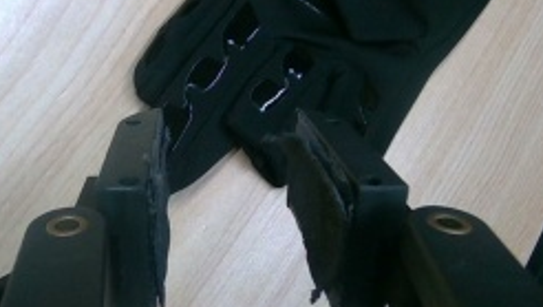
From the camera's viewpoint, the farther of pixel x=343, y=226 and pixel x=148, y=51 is pixel x=148, y=51.
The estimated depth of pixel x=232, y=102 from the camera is 17 centimetres.
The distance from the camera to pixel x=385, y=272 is 9 centimetres.
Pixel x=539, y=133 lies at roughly 24 centimetres from the camera.
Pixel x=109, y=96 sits 17 centimetres from the camera.
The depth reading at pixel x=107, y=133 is 17 centimetres.
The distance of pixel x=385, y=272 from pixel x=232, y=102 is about 10 centimetres.
